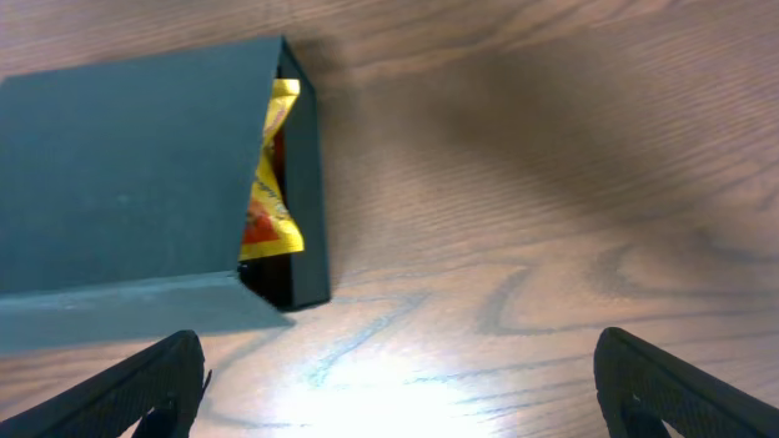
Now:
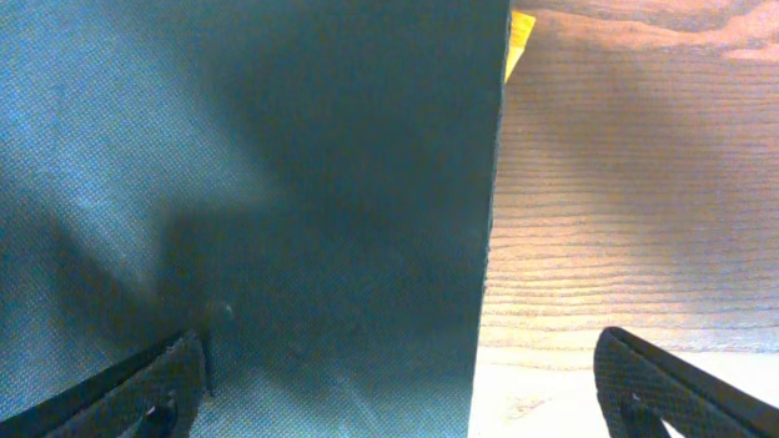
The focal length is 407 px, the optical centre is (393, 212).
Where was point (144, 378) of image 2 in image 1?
on the gripper
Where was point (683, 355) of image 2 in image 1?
[518, 248]
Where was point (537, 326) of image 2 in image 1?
[410, 250]
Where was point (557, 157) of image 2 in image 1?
[400, 146]
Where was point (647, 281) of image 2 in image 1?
[479, 206]
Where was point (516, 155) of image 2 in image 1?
[374, 152]
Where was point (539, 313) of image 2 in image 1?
[409, 242]
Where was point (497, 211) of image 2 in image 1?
[369, 187]
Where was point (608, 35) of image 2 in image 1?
[417, 65]
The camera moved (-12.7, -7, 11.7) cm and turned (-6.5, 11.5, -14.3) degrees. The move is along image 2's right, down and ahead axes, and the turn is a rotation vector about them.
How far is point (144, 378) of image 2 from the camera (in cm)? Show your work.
Match in image 1: it moves with the camera, so can't triangulate
Depth by eye ≈ 7.6 cm
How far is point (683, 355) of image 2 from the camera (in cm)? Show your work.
Match in image 1: (518, 248)
Lens distortion: small
Corrected for the turn = (518, 248) rotated by (6.5, -11.5, 14.3) degrees = (426, 220)
Disparity in x = 426 - 683 = -257 px
Pixels from centre = 426 - 393 = 33 px
Depth = (focal length · move right - pixels from centre · move ahead) / disparity = (407 · (-12.7) - 33 · 11.7) / (-257) = (-5168.9 - 386.1) / (-257) = -5555 / (-257) = 21.6 cm
